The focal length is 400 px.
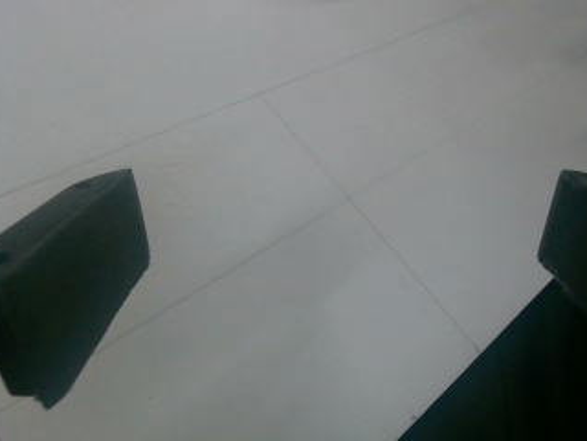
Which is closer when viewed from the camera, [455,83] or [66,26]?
[66,26]

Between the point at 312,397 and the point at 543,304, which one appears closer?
the point at 312,397

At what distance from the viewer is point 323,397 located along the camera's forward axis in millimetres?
178

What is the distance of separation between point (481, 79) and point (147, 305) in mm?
286

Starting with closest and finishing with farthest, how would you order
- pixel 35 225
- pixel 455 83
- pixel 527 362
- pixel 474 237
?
pixel 35 225 → pixel 527 362 → pixel 474 237 → pixel 455 83

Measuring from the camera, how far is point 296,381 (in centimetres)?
18.0

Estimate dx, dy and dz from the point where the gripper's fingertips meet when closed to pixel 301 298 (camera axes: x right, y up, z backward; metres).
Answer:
(-0.007, -0.043, -0.092)

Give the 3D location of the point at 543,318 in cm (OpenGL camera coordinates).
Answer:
(13.9, -5.5, -21.2)

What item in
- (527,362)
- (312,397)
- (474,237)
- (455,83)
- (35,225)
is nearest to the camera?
(35,225)

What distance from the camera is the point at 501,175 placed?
0.259 meters

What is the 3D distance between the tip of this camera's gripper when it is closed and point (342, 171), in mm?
137

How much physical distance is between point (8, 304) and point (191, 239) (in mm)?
150

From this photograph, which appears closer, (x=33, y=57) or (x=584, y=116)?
(x=33, y=57)

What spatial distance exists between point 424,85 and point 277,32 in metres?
0.115

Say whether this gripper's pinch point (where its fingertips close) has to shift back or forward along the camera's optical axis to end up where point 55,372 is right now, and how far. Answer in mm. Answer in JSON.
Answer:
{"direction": "back", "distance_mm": 42}

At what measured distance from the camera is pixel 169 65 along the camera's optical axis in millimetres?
260

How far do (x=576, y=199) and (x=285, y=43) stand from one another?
25.7 centimetres

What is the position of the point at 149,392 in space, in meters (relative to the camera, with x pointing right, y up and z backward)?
(-0.060, -0.072, -0.170)

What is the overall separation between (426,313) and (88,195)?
0.177 m

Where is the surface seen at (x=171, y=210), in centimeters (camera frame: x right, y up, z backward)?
(-6.3, 0.5, -21.2)

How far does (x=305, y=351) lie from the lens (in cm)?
18.7

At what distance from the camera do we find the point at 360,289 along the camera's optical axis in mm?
206

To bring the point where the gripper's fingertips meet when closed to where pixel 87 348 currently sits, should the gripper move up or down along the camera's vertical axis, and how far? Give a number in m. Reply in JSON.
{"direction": "down", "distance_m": 0.027}

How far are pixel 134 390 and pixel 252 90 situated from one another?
0.184 metres

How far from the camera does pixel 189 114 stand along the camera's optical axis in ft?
0.801

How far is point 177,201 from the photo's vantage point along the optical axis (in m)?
0.215

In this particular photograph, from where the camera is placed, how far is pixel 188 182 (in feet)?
0.726
